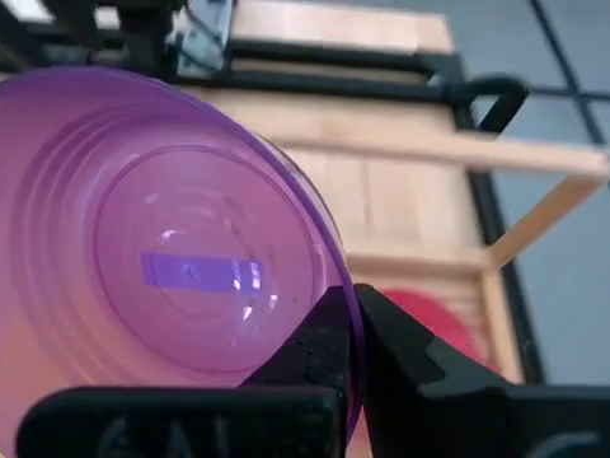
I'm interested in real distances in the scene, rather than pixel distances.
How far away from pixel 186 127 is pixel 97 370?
0.09 m

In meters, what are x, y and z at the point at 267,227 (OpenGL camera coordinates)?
(-0.012, 0.001, -0.129)

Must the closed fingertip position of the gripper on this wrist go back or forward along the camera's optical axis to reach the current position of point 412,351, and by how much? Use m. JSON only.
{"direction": "back", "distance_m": 0.041}

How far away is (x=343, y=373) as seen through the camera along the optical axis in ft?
0.20

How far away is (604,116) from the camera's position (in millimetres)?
1827

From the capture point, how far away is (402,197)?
1.434 ft

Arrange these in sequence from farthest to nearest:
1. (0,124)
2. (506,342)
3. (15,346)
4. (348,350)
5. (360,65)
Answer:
(360,65) > (506,342) > (15,346) > (0,124) > (348,350)

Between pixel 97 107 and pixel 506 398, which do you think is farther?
pixel 97 107

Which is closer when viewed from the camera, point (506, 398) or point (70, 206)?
point (506, 398)

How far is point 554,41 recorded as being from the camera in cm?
208.0

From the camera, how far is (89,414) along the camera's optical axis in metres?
0.04

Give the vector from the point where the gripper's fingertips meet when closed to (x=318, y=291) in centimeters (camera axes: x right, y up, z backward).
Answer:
(-0.6, 0.0, -1.8)

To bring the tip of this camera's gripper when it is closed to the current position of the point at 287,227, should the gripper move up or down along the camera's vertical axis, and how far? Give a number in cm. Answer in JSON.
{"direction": "up", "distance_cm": 2.0}

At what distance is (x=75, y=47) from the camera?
472 mm

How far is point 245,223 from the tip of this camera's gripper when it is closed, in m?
0.04

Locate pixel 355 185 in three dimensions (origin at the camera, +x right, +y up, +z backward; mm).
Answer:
(54, 47, -440)

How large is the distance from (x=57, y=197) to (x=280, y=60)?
0.44 m

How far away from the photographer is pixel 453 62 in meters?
0.52

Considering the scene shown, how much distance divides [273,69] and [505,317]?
37.8 centimetres

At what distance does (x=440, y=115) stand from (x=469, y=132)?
0.04 metres

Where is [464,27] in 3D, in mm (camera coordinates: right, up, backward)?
(809, 1021, -2074)

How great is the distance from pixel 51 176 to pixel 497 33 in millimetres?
2421

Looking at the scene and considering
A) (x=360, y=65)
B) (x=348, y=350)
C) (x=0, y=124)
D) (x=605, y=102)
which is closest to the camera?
(x=348, y=350)

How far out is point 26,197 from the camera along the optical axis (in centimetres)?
11.9

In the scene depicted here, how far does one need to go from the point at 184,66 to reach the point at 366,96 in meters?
0.22

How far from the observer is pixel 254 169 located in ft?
0.40

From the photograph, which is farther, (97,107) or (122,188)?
(122,188)
